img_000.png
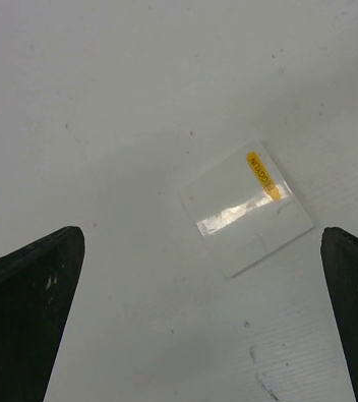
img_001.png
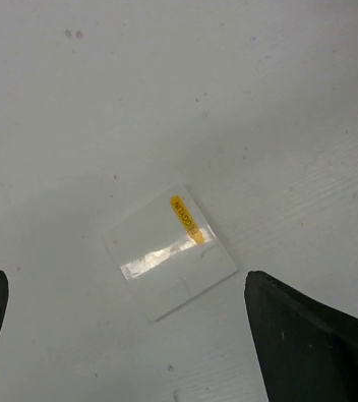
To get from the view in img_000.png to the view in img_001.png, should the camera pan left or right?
right

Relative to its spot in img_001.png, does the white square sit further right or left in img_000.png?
right

